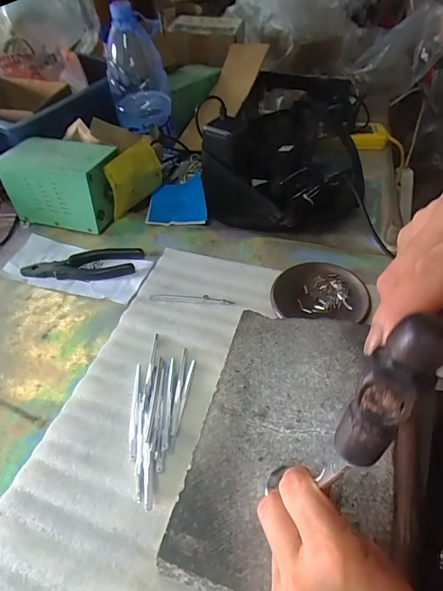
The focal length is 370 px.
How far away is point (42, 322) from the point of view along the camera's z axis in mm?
474

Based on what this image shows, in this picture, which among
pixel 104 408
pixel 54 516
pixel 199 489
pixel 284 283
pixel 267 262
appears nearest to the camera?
pixel 199 489

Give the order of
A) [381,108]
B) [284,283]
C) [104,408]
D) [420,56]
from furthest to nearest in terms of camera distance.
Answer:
[381,108], [420,56], [284,283], [104,408]

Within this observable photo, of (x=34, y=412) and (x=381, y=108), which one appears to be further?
(x=381, y=108)

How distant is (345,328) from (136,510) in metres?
0.254

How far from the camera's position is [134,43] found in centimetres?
61.5

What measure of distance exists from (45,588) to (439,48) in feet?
3.315

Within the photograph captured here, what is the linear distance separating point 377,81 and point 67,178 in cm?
71.2

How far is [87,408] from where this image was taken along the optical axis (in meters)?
0.384

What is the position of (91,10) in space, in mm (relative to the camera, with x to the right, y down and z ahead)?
(-326, -718, 955)

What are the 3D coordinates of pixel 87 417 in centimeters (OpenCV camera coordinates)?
(-13.6, 12.5, 37.6)

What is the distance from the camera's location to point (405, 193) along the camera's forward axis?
102.6 centimetres

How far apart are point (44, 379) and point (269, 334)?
25.8 cm

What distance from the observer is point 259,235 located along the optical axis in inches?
22.32

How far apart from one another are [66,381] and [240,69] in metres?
0.703

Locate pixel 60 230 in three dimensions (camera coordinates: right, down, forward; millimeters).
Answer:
(-255, -102, 594)

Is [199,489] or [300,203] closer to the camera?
[199,489]

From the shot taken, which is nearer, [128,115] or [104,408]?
[104,408]

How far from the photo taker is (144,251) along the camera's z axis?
546mm

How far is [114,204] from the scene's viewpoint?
1.910 ft

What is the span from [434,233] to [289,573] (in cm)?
17.1

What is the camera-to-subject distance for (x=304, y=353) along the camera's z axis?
1.159ft

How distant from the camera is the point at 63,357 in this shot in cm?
43.8
